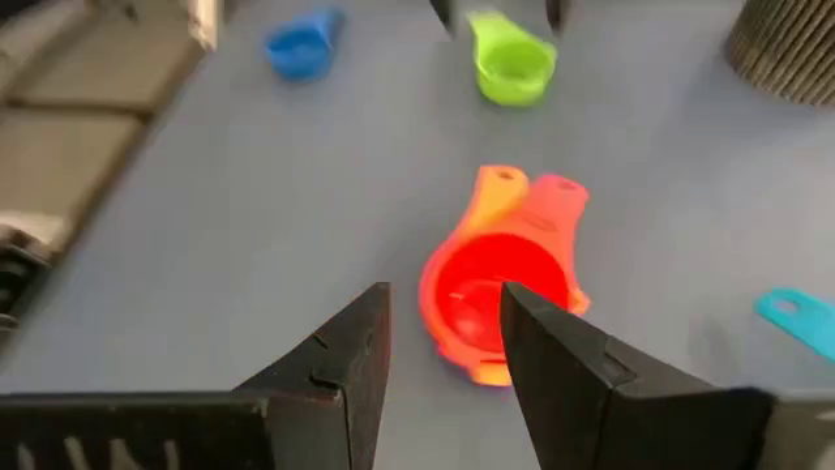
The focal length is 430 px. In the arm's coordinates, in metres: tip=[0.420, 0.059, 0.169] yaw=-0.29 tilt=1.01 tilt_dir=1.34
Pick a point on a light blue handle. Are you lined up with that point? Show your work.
Light blue handle: pixel (799, 312)
Where the gripper would land if lowered straight down: (462, 436)
Gap right in the image ≈ 0.181 m
Gap up in the image ≈ 0.051 m
Image right, in the arm's axes = (cos(yaw), sin(yaw)) = (cos(-0.29), sin(-0.29)) = (0.958, -0.286)
Image up, in the arm's axes = (-sin(yaw), cos(yaw)) = (0.286, 0.958)
Move = gap right · image right + gap up · image up = 0.181 · (0.958, -0.286) + 0.051 · (0.286, 0.958) = (0.188, -0.003) m
Target = tip + move = (0.420, 0.059) + (0.188, -0.003) = (0.608, 0.056) m
Distance to move = √(0.188² + (-0.003)²) = 0.188 m
Lined up (within 0.02 m)? 0.188 ≥ 0.02, so no
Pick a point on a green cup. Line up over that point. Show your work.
Green cup: pixel (514, 58)
Where the gripper would land if lowered straight down: (462, 436)
Gap right in the image ≈ 0.063 m
Gap up in the image ≈ 0.288 m
Image right, in the arm's axes = (cos(yaw), sin(yaw)) = (cos(-0.29), sin(-0.29)) = (0.958, -0.286)
Image up, in the arm's axes = (-sin(yaw), cos(yaw)) = (0.286, 0.958)
Move = gap right · image right + gap up · image up = 0.063 · (0.958, -0.286) + 0.288 · (0.286, 0.958) = (0.143, 0.258) m
Target = tip + move = (0.420, 0.059) + (0.143, 0.258) = (0.563, 0.317) m
Distance to move = √(0.143² + 0.258²) = 0.295 m
Lined up before the move (within 0.02 m)? 0.295 ≥ 0.02, so no
